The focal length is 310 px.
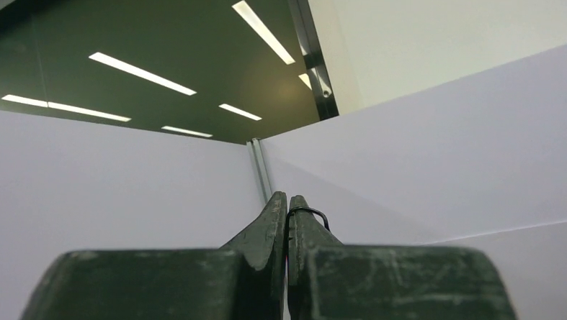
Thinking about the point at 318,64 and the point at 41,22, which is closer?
the point at 318,64

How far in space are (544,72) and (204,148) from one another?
0.725 m

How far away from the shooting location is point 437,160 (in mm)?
701

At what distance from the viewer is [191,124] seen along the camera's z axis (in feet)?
3.579

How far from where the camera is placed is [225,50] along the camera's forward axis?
103.5cm

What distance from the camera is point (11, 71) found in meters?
1.376

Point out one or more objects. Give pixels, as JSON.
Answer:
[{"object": "thin black cable", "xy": [314, 211]}]

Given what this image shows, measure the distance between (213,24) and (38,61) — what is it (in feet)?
2.752

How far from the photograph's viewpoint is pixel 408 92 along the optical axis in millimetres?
794

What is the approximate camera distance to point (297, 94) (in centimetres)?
94.9

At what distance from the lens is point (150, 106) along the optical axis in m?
1.147

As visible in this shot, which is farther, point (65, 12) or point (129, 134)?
point (65, 12)

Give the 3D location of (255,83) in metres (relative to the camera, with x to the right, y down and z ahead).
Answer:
(-0.088, -0.245, 0.997)

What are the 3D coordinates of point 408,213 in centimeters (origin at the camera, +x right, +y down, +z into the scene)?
(29.2, 12.5, 71.8)

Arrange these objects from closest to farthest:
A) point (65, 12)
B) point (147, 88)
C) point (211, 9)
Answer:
point (211, 9) < point (147, 88) < point (65, 12)

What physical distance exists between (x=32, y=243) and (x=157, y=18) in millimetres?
1035

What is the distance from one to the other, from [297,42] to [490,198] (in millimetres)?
664

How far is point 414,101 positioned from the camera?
0.722 meters
